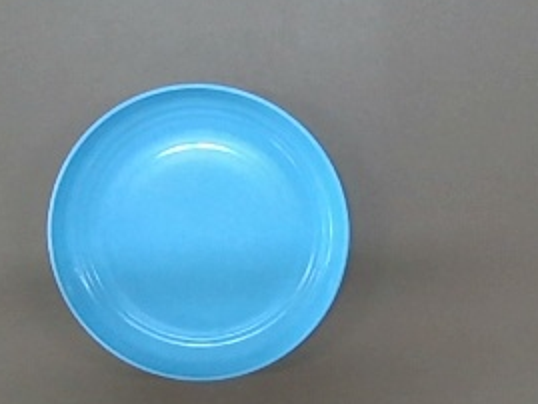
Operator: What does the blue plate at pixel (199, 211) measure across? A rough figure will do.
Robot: around 196 millimetres
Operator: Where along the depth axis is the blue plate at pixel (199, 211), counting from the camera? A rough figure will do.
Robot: around 526 millimetres
